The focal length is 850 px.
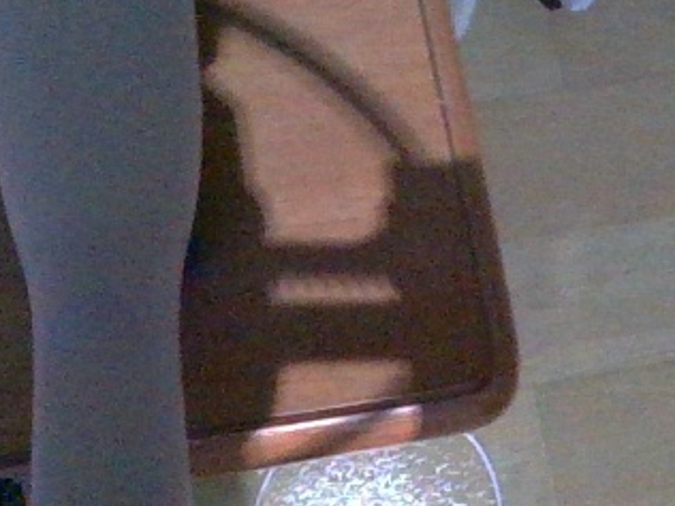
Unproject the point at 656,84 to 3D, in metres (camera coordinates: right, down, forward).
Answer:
(0.301, -0.158, 0.831)

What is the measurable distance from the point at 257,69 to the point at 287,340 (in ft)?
0.21

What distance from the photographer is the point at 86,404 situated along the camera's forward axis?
0.12m

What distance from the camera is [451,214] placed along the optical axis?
0.20 meters

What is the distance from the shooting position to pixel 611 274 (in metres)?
0.78

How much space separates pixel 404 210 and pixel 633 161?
669 millimetres

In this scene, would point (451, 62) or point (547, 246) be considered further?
point (547, 246)

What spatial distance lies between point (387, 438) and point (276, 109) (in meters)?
0.08

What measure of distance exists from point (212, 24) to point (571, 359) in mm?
620

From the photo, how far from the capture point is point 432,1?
0.691 ft

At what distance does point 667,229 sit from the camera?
2.610ft

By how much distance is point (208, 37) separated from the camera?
0.20 meters

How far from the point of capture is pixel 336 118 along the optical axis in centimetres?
20.3

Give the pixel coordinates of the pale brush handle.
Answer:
(101,338)

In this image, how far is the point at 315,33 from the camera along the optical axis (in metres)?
0.21

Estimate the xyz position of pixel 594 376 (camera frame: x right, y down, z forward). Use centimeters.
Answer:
(22.3, 10.8, 74.3)

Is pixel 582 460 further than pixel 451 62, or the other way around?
pixel 582 460
